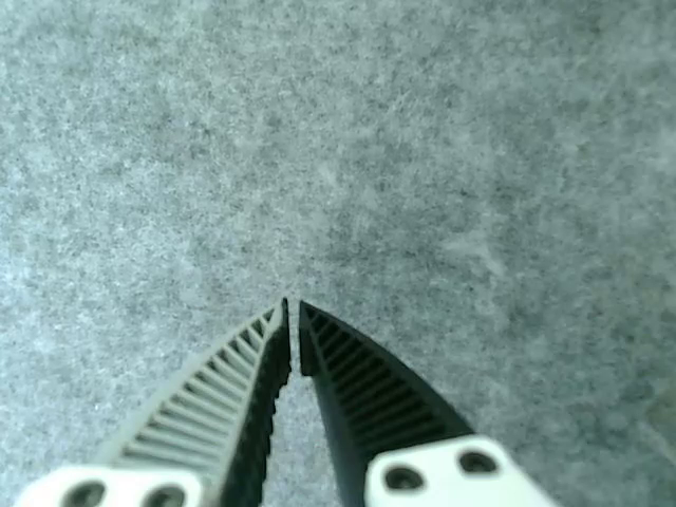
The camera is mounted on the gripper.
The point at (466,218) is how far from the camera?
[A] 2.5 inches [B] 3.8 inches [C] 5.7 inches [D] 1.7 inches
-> [C] 5.7 inches
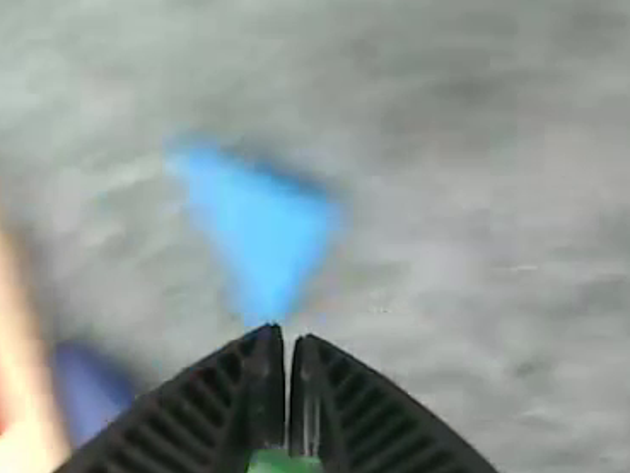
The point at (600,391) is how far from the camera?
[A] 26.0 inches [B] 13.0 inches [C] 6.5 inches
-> [C] 6.5 inches
